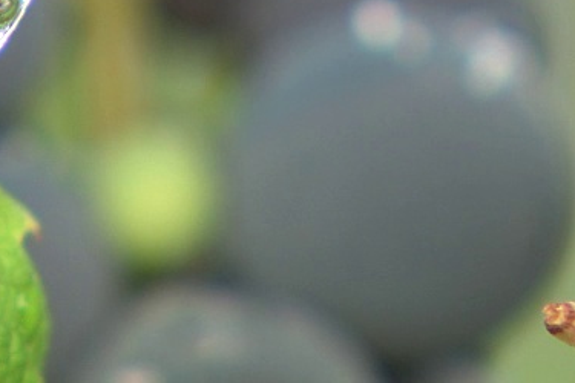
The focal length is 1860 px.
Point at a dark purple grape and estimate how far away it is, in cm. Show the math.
Pixel: (400, 173)
Opposite edges: (330, 20), (480, 339)
Size in the image = √((480 − 330)² + (339 − 20)²) = 353 px
True size ≈ 1.5 cm
Distance = focal length × true size ÷ size in the image = 1860 × 1.5 ÷ 353 = 7.9 cm
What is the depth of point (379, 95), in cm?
7.9
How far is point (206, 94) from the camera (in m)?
0.089
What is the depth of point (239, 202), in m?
0.081
